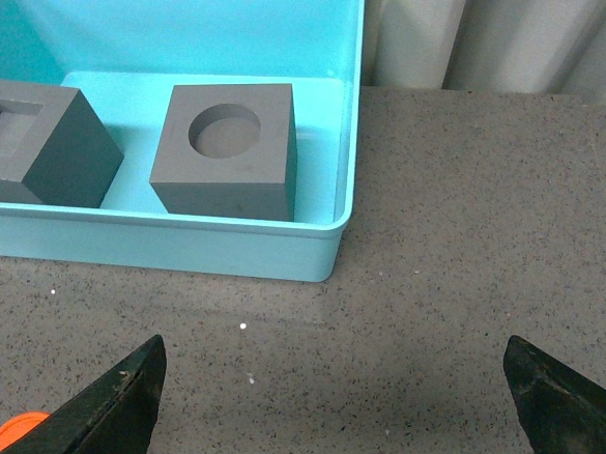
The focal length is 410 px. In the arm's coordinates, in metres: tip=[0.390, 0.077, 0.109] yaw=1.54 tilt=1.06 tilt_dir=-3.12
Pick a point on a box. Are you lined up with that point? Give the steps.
Box: pixel (122, 52)
Spot straight below the gripper: (329, 440)
Offset right in the picture ≈ -0.194 m
Offset up in the picture ≈ 0.349 m
Picture right, in the arm's axes = (cos(yaw), sin(yaw)) = (cos(1.54), sin(1.54)) = (0.031, 1.000)
Picture up, in the arm's axes = (-sin(yaw), cos(yaw)) = (-1.000, 0.031)
Move = offset right × picture right + offset up × picture up = -0.194 × (0.031, 1.000) + 0.349 × (-1.000, 0.031) = (-0.355, -0.183) m
Target = tip + move = (0.390, 0.077) + (-0.355, -0.183) = (0.035, -0.106) m
Length of the move = √((-0.355)² + (-0.183)²) = 0.399 m
Lined up (within 0.02 m)? 0.399 ≥ 0.02, so no
